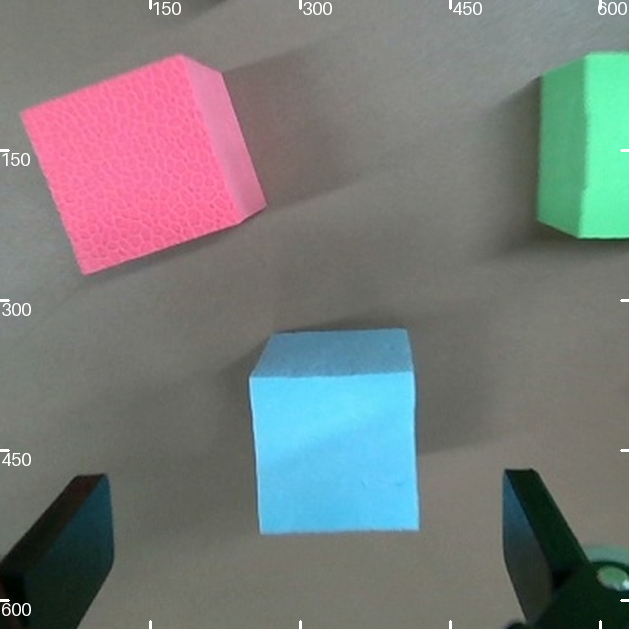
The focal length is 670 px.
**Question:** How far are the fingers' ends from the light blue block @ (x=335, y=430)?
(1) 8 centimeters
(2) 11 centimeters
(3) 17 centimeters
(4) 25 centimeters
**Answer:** 1

